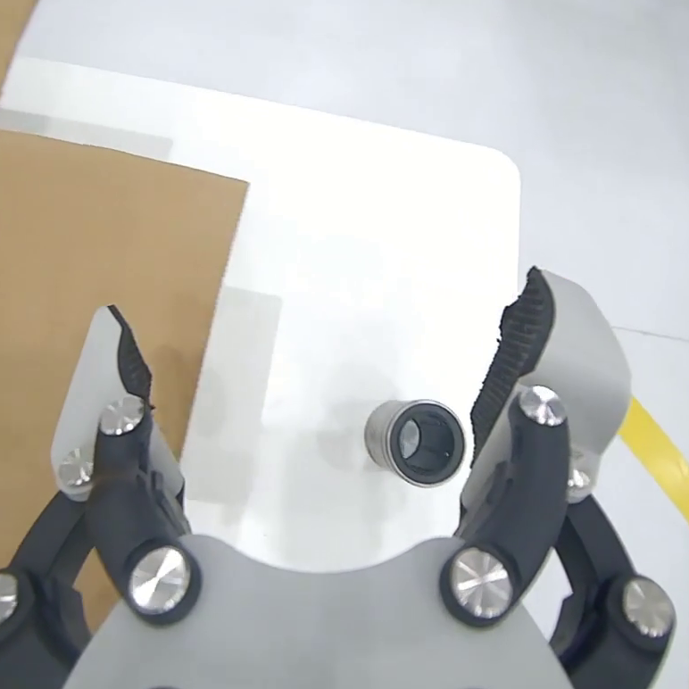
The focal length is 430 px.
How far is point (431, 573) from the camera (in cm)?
5.8
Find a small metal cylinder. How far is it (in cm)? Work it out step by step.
Location: (400, 435)
Endpoints: (414, 401), (414, 485)
Size in the image = 485 - 401 = 84 px
True size ≈ 4.9 cm
Depth = focal length × true size / size in the image = 430 × 4.9 / 84 = 25.1 cm
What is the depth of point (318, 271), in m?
0.352
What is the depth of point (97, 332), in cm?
10.5
